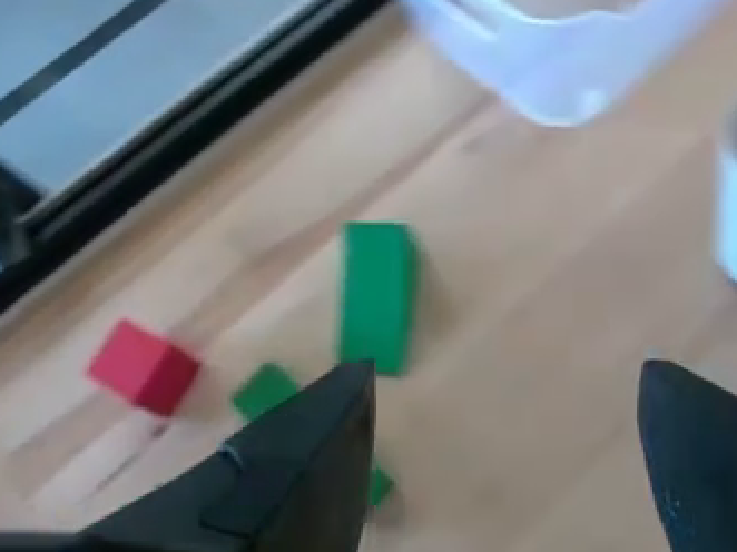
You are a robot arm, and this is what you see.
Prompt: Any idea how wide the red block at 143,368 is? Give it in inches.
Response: 1.5in

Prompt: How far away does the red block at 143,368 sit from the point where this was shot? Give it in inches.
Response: 12.0in

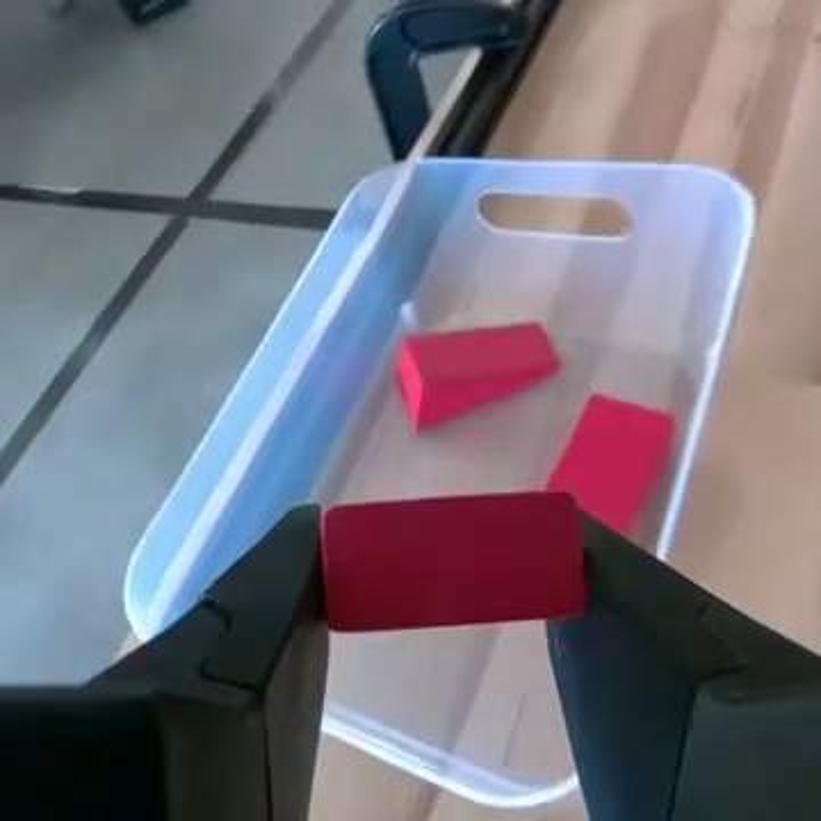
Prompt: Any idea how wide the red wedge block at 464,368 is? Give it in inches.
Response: 1.2in

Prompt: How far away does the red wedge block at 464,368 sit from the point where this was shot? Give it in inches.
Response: 11.6in

